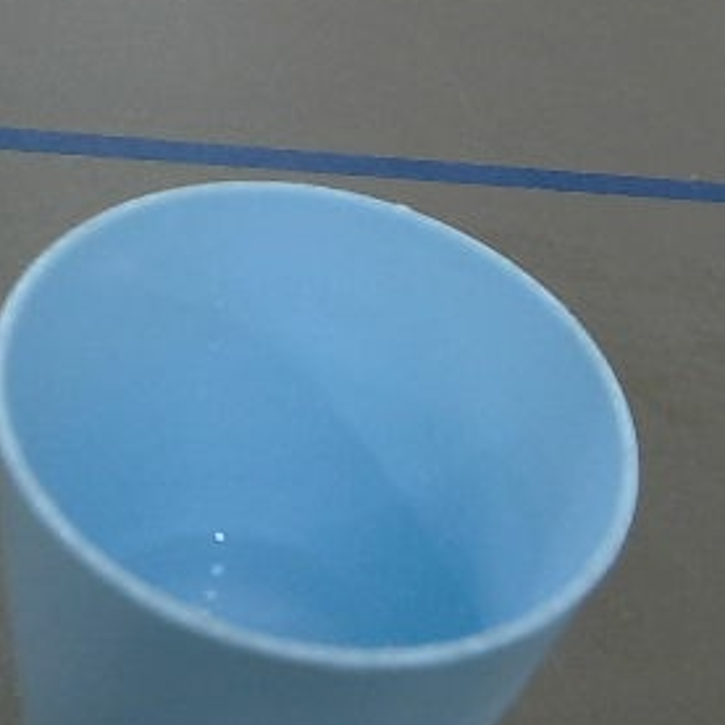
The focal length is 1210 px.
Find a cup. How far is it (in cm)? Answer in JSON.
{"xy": [319, 453], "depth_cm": 19.1}
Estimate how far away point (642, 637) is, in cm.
22.7
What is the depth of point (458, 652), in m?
0.11
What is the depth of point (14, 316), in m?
0.14
